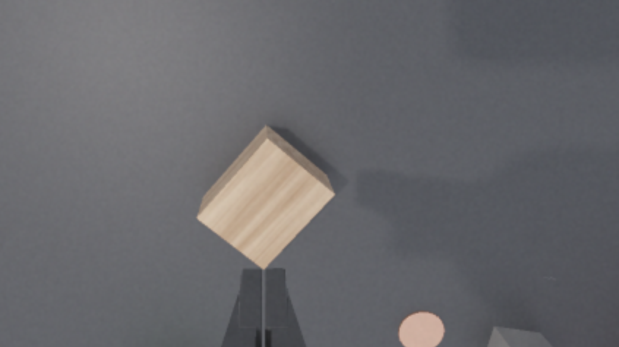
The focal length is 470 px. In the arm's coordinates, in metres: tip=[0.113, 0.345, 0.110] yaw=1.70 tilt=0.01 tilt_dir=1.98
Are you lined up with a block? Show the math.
Block: pixel (265, 198)
Spot straight below the gripper: (261, 177)
Error right in the picture: about 0.002 m
Error up in the picture: about -0.010 m
Picture right, in the arm's axes = (cos(yaw), sin(yaw)) = (cos(1.70), sin(1.70)) = (-0.129, 0.992)
Picture up, in the arm's axes = (-sin(yaw), cos(yaw)) = (-0.992, -0.129)
Move = error right * picture right + error up * picture up = 0.002 * (-0.129, 0.992) + (-0.010) * (-0.992, -0.129) = (0.010, 0.003) m
New position = tip + move = (0.113, 0.345) + (0.010, 0.003) = (0.123, 0.348) m
Length of the move = sqrt(0.010^2 + 0.003^2) = 0.010 m
Lined up (within 0.02 m)? 0.010 < 0.02, so yes
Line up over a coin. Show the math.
Coin: pixel (420, 331)
Spot straight below the gripper: (261, 177)
Error right in the picture: about 0.088 m
Error up in the picture: about -0.099 m
Picture right, in the arm's axes = (cos(yaw), sin(yaw)) = (cos(1.70), sin(1.70)) = (-0.129, 0.992)
Picture up, in the arm's axes = (-sin(yaw), cos(yaw)) = (-0.992, -0.129)
Move = error right * picture right + error up * picture up = 0.088 * (-0.129, 0.992) + (-0.099) * (-0.992, -0.129) = (0.087, 0.100) m
New position = tip + move = (0.113, 0.345) + (0.087, 0.100) = (0.200, 0.445) m
Length of the move = sqrt(0.087^2 + 0.100^2) = 0.133 m
Already lined up (within 0.02 m)? 0.133 >= 0.02, so no
